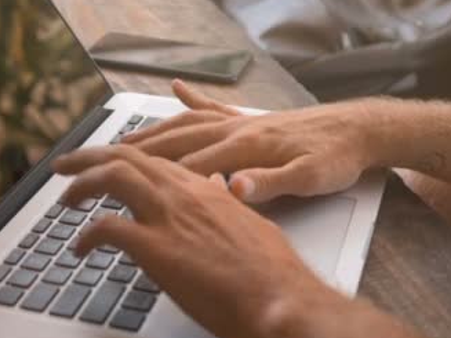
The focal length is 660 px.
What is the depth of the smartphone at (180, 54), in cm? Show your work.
Opposite edges: (91, 46), (246, 70)
Real size across the line of sight ≈ 21.7 cm
Size in pixels = √((246 - 91)² + (70 - 46)²) = 157 px
Depth = focal length · real size / size in pixels = 660 · 21.7 / 157 = 91.2 cm
